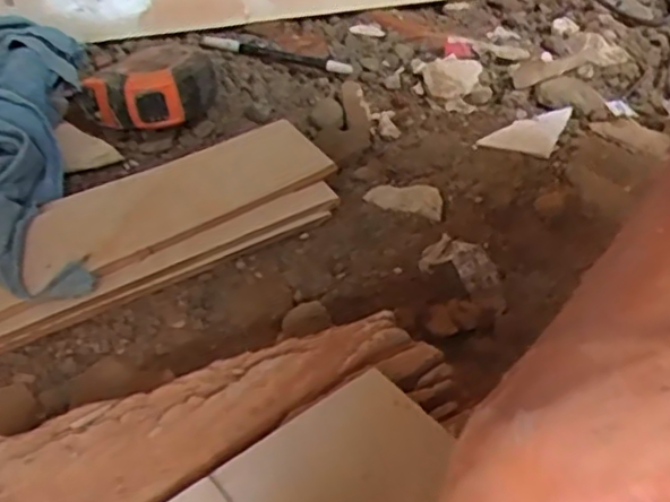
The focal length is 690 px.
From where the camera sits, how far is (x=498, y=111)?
60.4 cm

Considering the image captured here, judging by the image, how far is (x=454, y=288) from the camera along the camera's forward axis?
0.447 metres

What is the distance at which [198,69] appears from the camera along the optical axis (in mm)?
532

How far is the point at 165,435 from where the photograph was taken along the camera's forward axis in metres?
0.264

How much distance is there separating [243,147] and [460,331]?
0.203 metres

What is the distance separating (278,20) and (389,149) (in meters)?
0.227

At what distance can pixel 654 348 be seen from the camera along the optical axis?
0.423 feet

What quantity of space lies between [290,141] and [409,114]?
0.159 metres

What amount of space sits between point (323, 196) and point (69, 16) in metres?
0.361

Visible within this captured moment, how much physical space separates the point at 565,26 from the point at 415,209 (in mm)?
373

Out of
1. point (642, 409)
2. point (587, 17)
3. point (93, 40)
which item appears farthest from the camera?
point (587, 17)

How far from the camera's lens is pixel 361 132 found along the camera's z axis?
1.945 ft

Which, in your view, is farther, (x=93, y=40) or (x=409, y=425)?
(x=93, y=40)

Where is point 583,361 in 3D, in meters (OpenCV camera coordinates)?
(0.048, 0.021, 0.134)

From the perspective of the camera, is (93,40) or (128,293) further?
(93,40)

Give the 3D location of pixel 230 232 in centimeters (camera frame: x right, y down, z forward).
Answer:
(-6.8, -1.2, 45.0)

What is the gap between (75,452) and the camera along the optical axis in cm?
26.0

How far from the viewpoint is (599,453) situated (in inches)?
4.88

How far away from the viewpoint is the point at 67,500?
24.5 centimetres

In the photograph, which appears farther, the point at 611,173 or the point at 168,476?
the point at 611,173

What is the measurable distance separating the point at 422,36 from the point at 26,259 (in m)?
0.489

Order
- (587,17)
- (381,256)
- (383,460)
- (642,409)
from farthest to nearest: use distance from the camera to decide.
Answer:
(587,17)
(381,256)
(383,460)
(642,409)

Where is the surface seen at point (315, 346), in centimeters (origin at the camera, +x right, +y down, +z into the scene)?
(-0.9, 4.2, 30.4)
